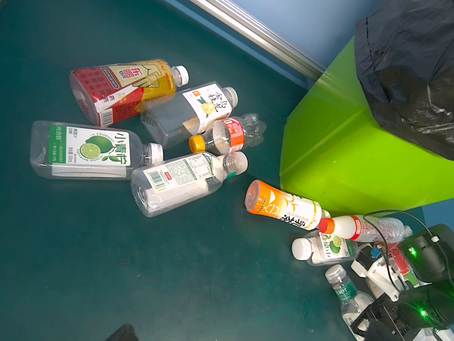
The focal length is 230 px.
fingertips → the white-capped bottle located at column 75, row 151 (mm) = 325
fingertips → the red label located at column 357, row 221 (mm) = 415
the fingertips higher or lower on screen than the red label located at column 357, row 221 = lower
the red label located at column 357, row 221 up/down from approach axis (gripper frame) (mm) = down: 153
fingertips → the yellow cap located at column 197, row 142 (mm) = 337
